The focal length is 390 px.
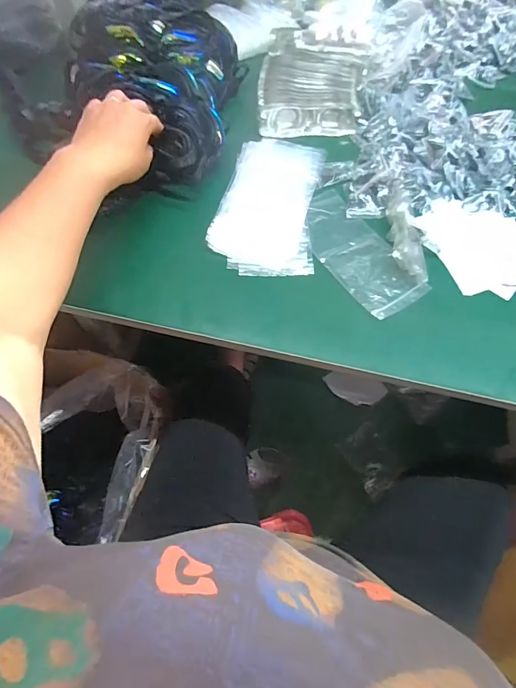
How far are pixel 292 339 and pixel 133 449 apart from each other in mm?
417

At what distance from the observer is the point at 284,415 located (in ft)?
4.247

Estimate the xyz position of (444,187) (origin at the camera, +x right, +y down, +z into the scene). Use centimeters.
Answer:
(27.7, -23.2, 58.1)

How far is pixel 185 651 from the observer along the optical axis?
0.606 feet

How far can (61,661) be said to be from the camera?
0.544 ft

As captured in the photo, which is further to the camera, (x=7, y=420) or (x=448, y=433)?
(x=448, y=433)

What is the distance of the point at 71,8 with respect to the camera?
598 millimetres

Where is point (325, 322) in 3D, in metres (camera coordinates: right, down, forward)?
(0.089, -0.029, 0.512)

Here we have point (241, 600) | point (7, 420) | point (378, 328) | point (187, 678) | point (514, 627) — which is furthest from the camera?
point (514, 627)

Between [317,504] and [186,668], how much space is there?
112.2 cm

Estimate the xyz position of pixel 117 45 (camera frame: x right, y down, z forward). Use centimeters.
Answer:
(-20.5, -43.4, 57.0)

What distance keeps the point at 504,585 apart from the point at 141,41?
1.144 m

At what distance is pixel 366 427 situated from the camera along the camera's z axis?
1243 millimetres

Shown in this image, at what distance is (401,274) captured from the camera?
51.6cm

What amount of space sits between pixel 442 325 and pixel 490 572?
40.2 centimetres

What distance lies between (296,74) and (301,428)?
96.9cm

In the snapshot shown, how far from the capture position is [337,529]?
1.184m

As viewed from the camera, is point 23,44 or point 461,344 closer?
point 461,344

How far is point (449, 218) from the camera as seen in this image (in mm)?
566

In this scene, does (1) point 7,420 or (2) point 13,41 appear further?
(2) point 13,41

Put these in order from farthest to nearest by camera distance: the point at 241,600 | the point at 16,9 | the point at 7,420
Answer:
the point at 16,9, the point at 7,420, the point at 241,600

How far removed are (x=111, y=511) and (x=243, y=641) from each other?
57.3 cm

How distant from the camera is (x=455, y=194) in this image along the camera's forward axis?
57.7cm
